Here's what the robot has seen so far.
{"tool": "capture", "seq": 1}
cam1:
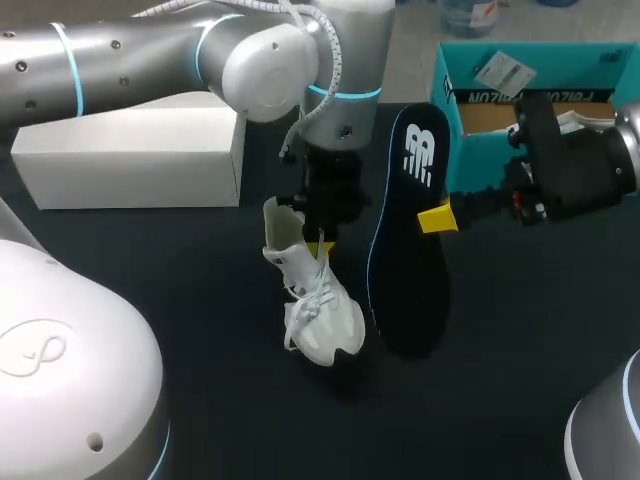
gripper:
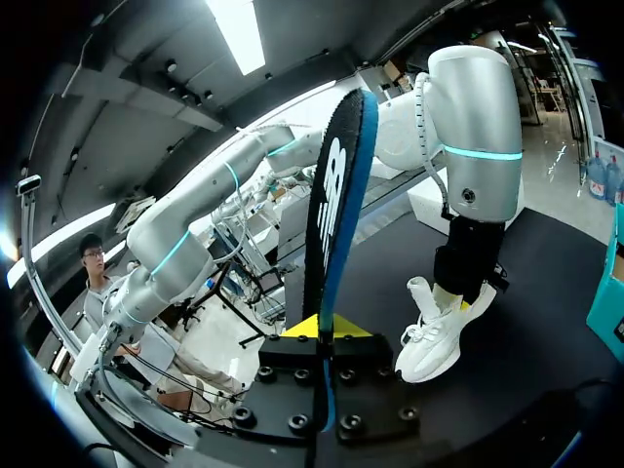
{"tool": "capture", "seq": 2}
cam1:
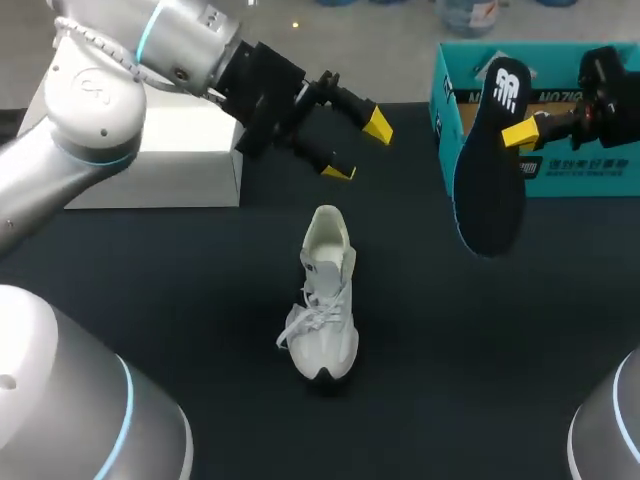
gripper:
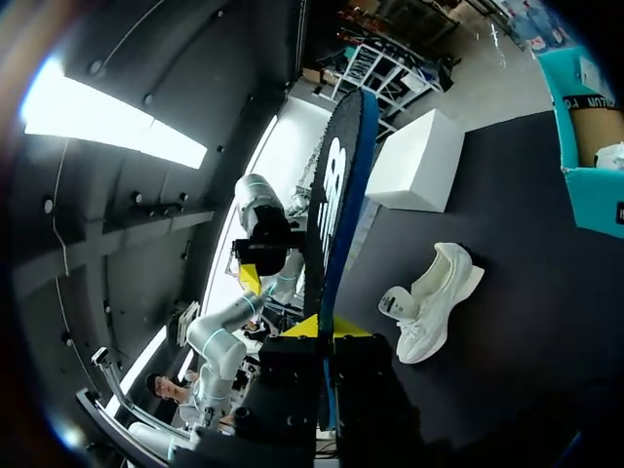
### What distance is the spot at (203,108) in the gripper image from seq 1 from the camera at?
2.67 m.

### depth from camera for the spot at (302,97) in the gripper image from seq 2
4.20 m.

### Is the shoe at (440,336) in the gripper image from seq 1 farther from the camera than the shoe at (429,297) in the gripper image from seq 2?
No.

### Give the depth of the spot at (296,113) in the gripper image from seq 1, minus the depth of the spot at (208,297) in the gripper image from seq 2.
-0.76 m.

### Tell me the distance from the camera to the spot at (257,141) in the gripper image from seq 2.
4.33 m.

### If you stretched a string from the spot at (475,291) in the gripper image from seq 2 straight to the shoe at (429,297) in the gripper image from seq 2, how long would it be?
0.12 m.

